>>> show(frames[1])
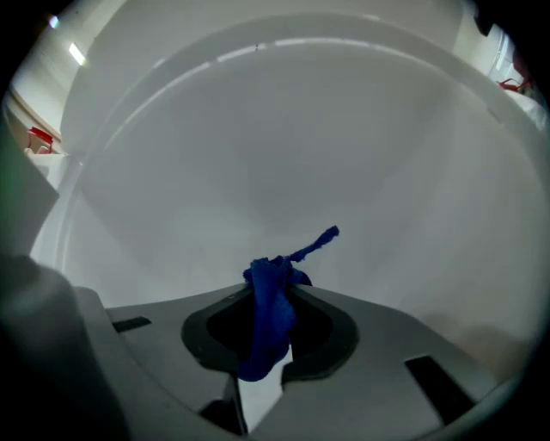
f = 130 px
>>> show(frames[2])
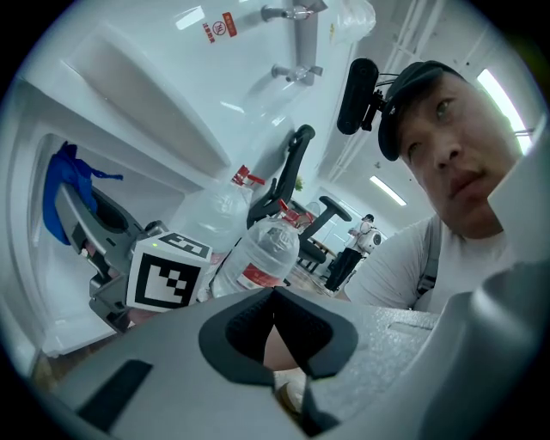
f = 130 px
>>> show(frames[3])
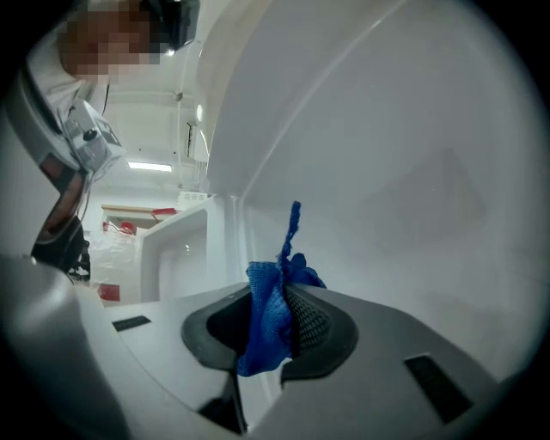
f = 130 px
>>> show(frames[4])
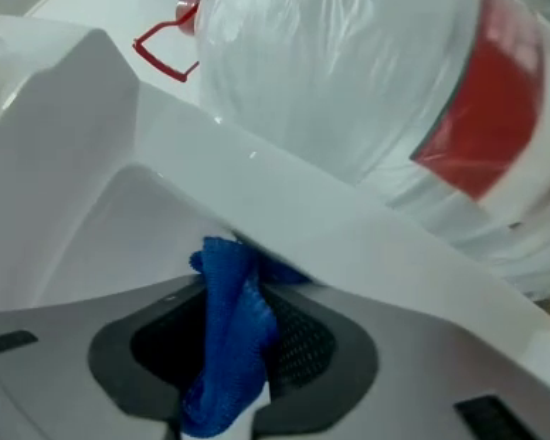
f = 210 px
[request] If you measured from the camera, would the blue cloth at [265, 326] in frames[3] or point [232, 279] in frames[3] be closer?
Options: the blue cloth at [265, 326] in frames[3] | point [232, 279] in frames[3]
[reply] the blue cloth at [265, 326] in frames[3]
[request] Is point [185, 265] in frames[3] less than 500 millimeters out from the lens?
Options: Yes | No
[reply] Yes
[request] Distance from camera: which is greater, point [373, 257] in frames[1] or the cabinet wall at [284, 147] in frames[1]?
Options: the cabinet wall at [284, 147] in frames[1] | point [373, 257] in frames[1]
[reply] the cabinet wall at [284, 147] in frames[1]
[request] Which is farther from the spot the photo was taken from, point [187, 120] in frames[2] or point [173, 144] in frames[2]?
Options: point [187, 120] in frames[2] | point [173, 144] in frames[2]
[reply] point [173, 144] in frames[2]
